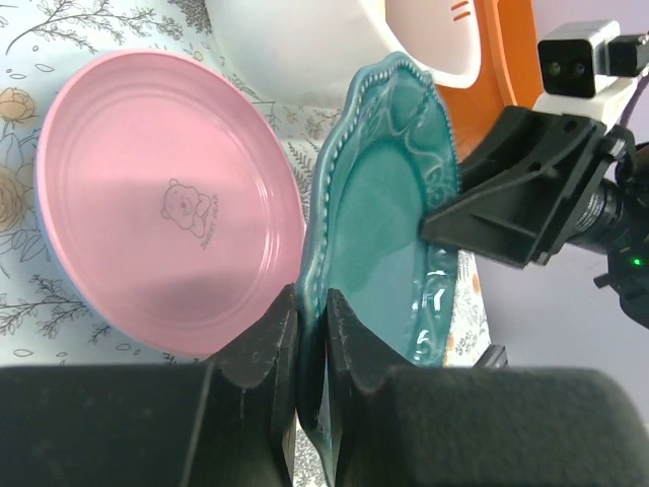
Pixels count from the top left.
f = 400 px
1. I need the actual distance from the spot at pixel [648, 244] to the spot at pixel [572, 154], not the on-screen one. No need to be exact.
roughly 13 cm
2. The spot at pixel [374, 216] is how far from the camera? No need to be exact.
It's about 21 cm away.
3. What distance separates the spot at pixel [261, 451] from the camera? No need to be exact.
Roughly 6 cm from the viewpoint.
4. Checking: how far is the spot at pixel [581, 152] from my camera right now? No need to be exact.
About 24 cm from the camera.
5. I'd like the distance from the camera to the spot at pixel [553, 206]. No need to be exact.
25 cm.
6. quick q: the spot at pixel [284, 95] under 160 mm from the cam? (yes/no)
No
